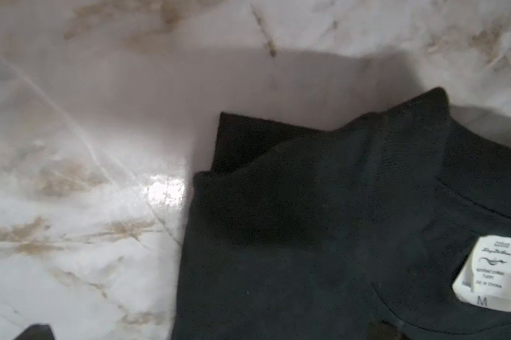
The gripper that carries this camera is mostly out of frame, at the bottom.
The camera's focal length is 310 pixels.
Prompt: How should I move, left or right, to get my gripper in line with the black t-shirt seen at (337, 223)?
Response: Right.

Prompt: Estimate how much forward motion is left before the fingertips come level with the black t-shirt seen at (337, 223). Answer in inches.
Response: 1.1 inches.

